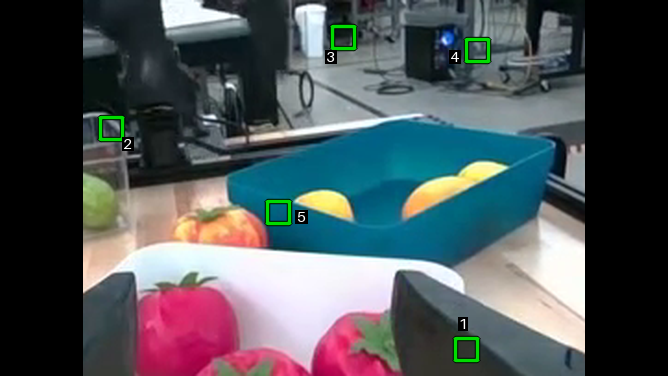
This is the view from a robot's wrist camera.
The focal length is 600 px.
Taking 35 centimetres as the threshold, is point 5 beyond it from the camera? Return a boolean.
True
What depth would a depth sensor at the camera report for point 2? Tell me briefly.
Approximately 60.9 centimetres.
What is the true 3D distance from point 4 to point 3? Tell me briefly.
That's roughly 100.9 centimetres.
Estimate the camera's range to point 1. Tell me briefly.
8.5 centimetres, roughly.
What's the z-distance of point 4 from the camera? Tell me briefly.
About 470.7 centimetres.
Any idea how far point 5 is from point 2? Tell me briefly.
24.6 centimetres or so.
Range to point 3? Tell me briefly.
Around 499.9 centimetres.
